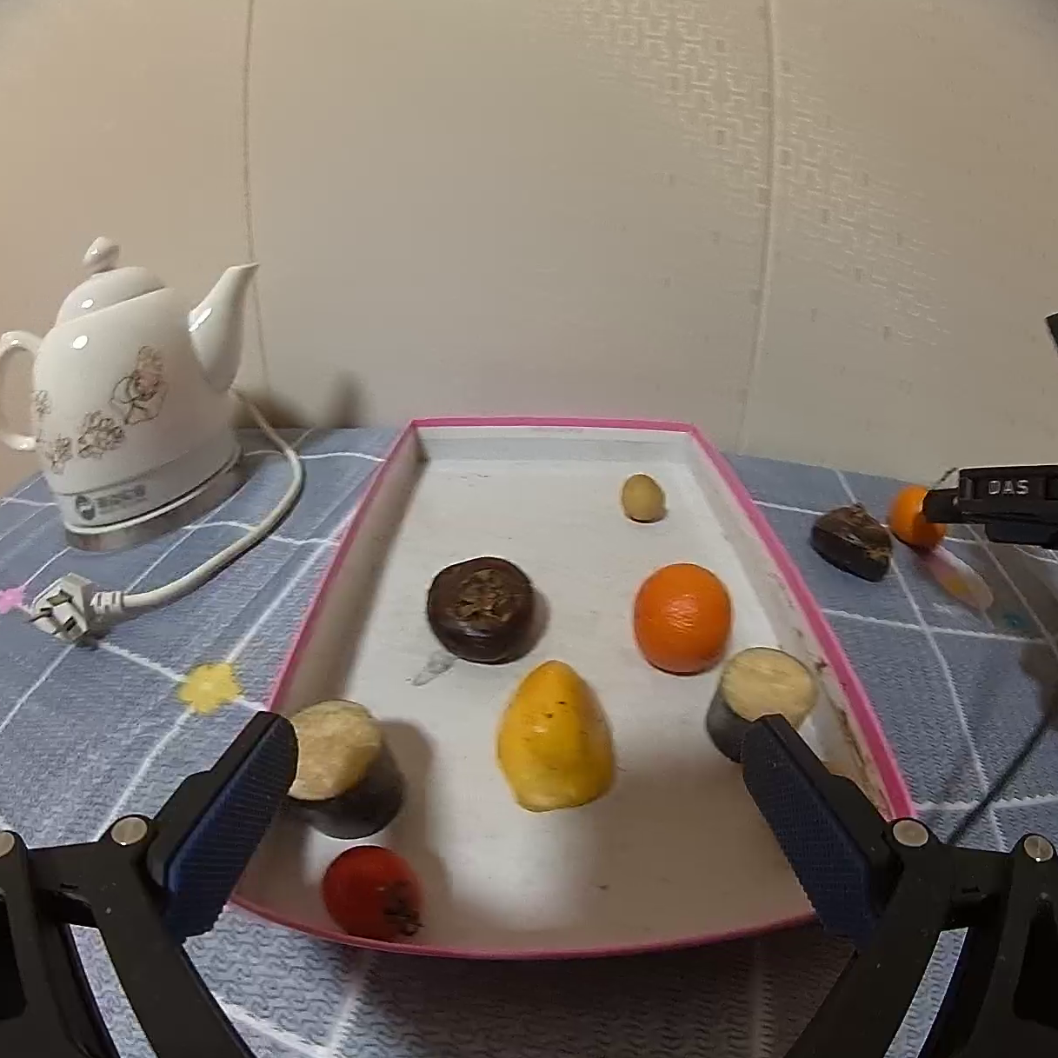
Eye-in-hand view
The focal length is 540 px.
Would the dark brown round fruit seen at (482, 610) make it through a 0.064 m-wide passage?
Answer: yep
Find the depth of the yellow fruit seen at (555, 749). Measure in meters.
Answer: ~0.140 m
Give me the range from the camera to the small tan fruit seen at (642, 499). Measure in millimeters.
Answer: ~273 mm
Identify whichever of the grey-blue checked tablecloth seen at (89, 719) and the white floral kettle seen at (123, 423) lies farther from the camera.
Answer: the white floral kettle
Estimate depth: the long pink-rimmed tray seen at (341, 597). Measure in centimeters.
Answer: ~20.8 cm
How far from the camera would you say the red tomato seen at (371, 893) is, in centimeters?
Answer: ~10.3 cm
